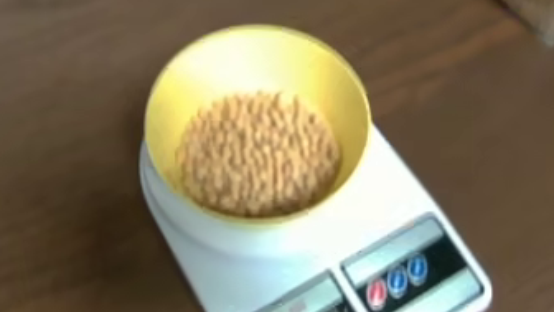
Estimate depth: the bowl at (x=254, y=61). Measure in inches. 13 inches
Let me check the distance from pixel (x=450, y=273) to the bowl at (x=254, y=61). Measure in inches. 7 inches
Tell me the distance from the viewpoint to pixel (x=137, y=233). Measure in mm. 339 millimetres
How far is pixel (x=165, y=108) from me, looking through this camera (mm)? 300 millimetres
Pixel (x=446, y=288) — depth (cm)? 31 centimetres
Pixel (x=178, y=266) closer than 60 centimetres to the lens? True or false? true
